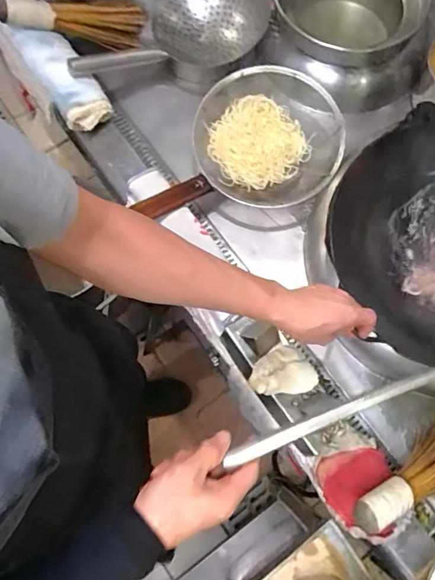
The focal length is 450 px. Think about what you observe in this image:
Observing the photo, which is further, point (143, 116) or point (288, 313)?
point (143, 116)

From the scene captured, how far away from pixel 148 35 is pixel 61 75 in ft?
0.761

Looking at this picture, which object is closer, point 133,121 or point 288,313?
point 288,313

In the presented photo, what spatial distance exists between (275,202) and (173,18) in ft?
1.597

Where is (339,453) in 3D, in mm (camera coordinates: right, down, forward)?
(196, 261, 712)

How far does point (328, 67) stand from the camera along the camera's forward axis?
0.932m

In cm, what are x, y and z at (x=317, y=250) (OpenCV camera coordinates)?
(20.1, -8.0, 90.0)

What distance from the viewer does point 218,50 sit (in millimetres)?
988

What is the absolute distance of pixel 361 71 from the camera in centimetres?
92.8

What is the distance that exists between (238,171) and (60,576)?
0.711 m

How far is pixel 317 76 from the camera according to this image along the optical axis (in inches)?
37.44

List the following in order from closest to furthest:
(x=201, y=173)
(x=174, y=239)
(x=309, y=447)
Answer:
(x=174, y=239)
(x=309, y=447)
(x=201, y=173)

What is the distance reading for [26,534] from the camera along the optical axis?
16.38 inches

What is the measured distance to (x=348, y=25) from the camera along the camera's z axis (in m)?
1.029

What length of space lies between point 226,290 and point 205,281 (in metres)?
0.029

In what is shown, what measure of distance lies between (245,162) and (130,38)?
0.381m

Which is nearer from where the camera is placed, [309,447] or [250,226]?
[309,447]

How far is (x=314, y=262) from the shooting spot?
90.9cm

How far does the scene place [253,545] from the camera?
3.931 feet

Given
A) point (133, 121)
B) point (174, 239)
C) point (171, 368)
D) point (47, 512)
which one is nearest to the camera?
point (47, 512)

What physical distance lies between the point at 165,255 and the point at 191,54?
2.132 ft

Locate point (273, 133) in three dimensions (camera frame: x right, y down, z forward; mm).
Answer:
(116, -321, 926)

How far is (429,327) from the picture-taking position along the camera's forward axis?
2.394 feet
